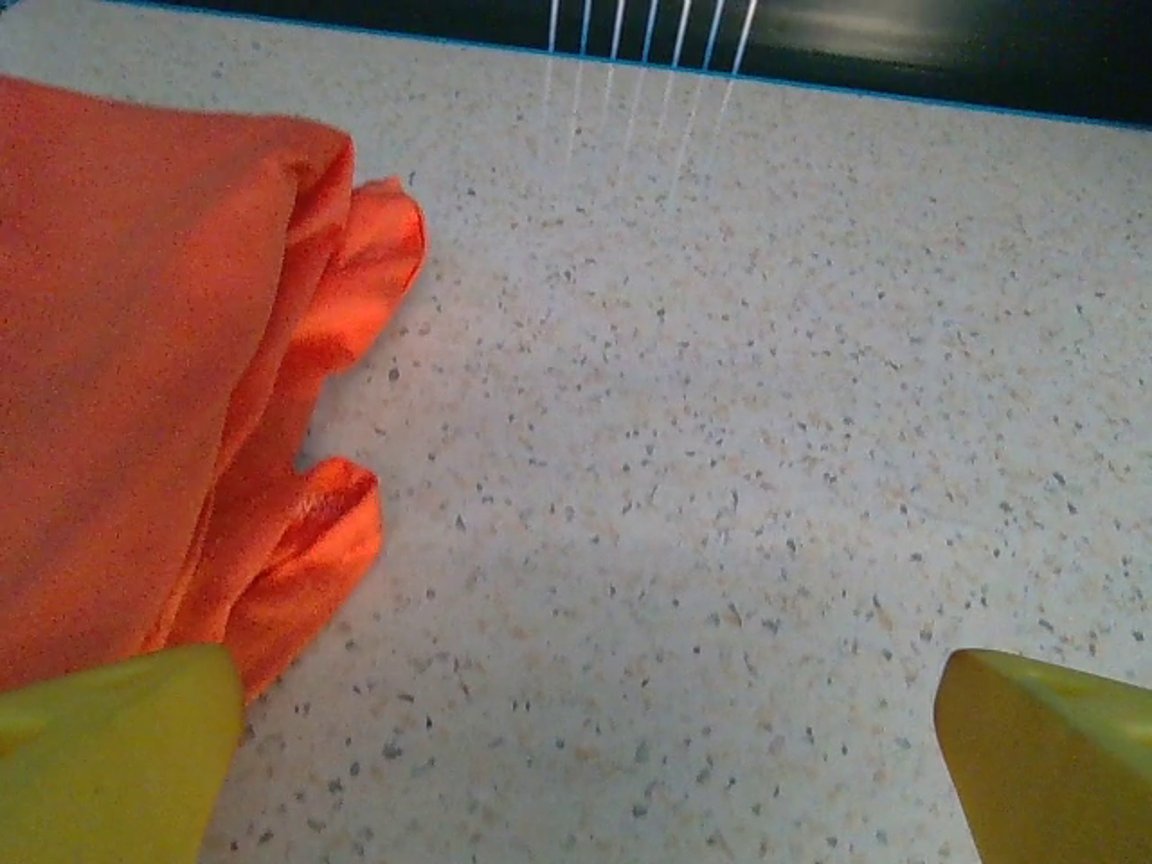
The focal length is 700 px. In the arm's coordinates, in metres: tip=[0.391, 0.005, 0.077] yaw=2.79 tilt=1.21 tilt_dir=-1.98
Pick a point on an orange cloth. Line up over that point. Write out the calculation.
Orange cloth: at (198, 265)
Where the gripper would land: (541, 813)
Error right in the image ~ -0.081 m
Error up in the image ~ 0.083 m
Image right, in the arm's axes = (cos(yaw), sin(yaw)) = (cos(2.79), sin(2.79)) = (-0.939, 0.344)
Image up, in the arm's axes = (-sin(yaw), cos(yaw)) = (-0.344, -0.939)
Move = error right * image right + error up * image up = -0.081 * (-0.939, 0.344) + 0.083 * (-0.344, -0.939) = (0.048, -0.106) m
Goal = tip + move = (0.391, 0.005) + (0.048, -0.106) = (0.439, -0.101) m
Length of the move = sqrt(0.048**2 + (-0.106)**2) = 0.116 m
Lined up already (within 0.02 m)? 0.116 >= 0.02, so no
